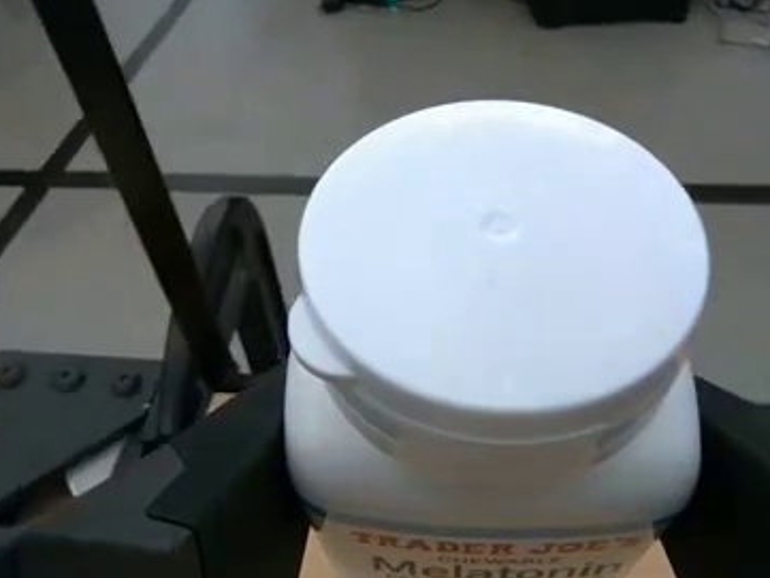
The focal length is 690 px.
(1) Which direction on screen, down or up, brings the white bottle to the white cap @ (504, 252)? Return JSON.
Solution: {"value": "up"}
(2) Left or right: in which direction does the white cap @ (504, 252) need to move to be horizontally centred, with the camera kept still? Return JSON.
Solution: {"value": "left"}
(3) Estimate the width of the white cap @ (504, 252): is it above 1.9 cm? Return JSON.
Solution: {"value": true}
